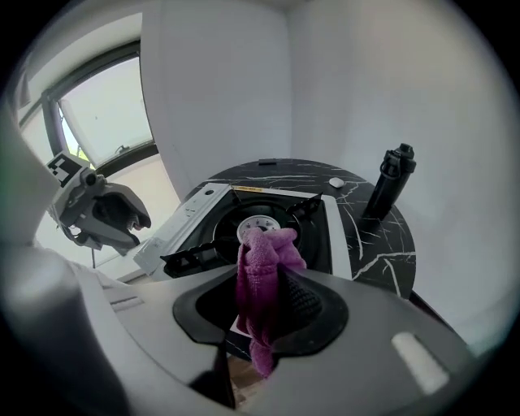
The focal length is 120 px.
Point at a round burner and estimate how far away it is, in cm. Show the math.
Location: (264, 223)
Edge pixels: (236, 232), (274, 219)
Size in pixels = √((274 − 236)² + (232 − 219)²) = 40 px
Real size ≈ 6.5 cm
Distance = focal length × real size ÷ size in pixels = 120 × 6.5 ÷ 40 = 19.5 cm
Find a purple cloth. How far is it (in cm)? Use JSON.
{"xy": [262, 250], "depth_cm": 9.6}
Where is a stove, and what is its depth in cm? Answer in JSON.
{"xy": [201, 237], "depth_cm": 18.0}
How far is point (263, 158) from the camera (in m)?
1.002
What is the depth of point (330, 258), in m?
0.142
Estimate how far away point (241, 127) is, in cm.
76.6
